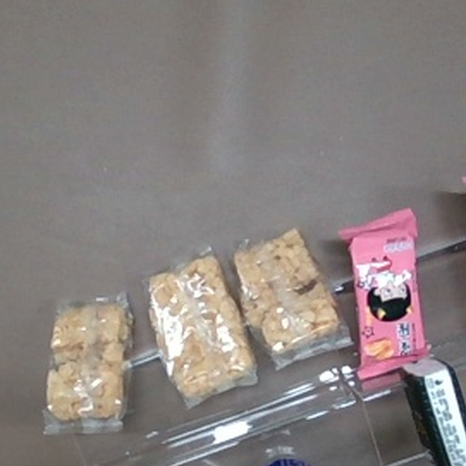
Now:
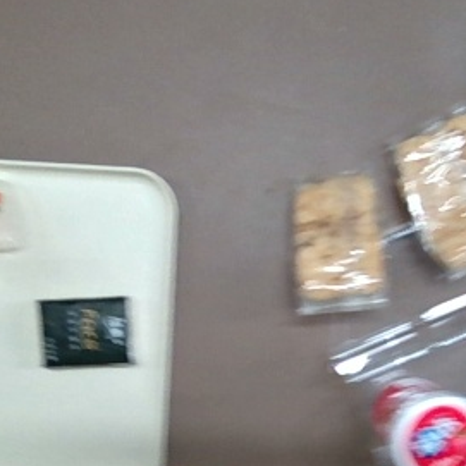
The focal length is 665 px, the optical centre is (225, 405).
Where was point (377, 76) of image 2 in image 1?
[136, 215]
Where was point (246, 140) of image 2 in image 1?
[17, 264]
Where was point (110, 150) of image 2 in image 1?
out of view
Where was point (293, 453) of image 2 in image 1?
out of view
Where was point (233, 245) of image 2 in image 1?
[4, 357]
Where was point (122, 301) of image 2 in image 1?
out of view
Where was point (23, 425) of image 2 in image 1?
out of view
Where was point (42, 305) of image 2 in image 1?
out of view
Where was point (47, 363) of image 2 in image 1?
out of view
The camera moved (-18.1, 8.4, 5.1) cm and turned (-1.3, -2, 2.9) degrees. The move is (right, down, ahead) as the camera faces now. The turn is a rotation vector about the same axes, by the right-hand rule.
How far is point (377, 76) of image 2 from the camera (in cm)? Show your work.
In image 1: (136, 215)
Lens distortion: small
Without the rotation = (136, 215) rotated by (1.3, 2, -2.9) degrees = (149, 204)
Parallax in x = 149 - 377 = -228 px
Pixels from centre = 149 - 225 = -76 px
Depth = (focal length * move right - pixels from centre * move ahead) / parallax = (665 * (-18.1) - (-76) * 5.1) / (-228) = (-12036.5 - (-387.6)) / (-228) = -11648.9 / (-228) = 51.1 cm
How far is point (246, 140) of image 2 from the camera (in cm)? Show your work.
In image 1: (17, 264)
Lens distortion: small
Without the rotation = (17, 264) rotated by (1.3, 2, -2.9) degrees = (34, 260)
Parallax in x = 34 - 246 = -212 px
Pixels from centre = 34 - 225 = -191 px
Depth = (focal length * move right - pixels from centre * move ahead) / parallax = (665 * (-18.1) - (-191) * 5.1) / (-212) = (-12036.5 - (-974.1)) / (-212) = -11062.4 / (-212) = 52.2 cm
